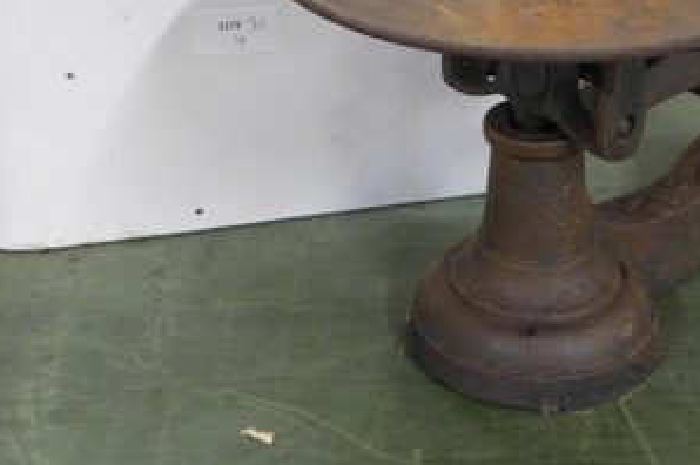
The circular scale foot at (534, 290) lies at roughly 91.5cm from the camera.
The point at (388, 233) has a depth from the camera of 103.4cm.
The 3D distance between the point at (571, 259) and the circular scale foot at (534, 290) comes to 2.1cm.
The point at (266, 22) sits 100.2cm from the camera.
The vector from the point at (454, 1) to the point at (266, 22) has a length of 14.6cm.
The depth of the point at (571, 259) is 92.2cm.
In this image, the depth of the point at (454, 1) is roughly 88.5cm.
